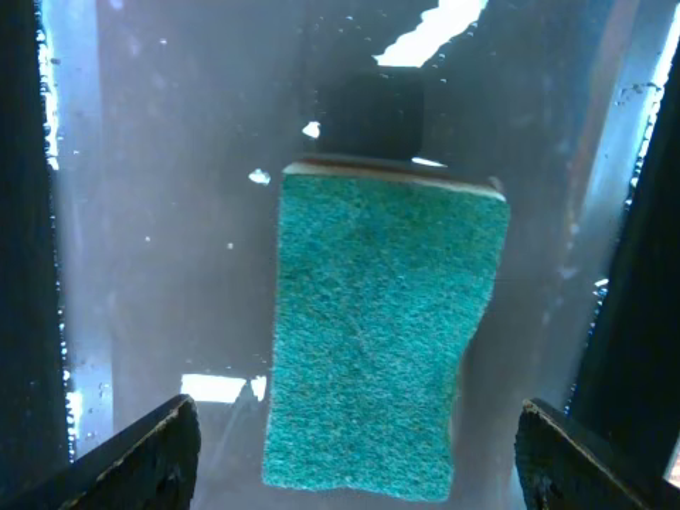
If the hand keeps moving straight where it points, how far until the fingertips are level with the green sponge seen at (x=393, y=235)? Tell me briefly.
Answer: Looks like 3.1 centimetres.
The gripper should point straight at the green sponge. How far must it move in each in-plane direction? Answer in a sentence.
Answer: 0.9 centimetres right and 2.9 centimetres up should do it.
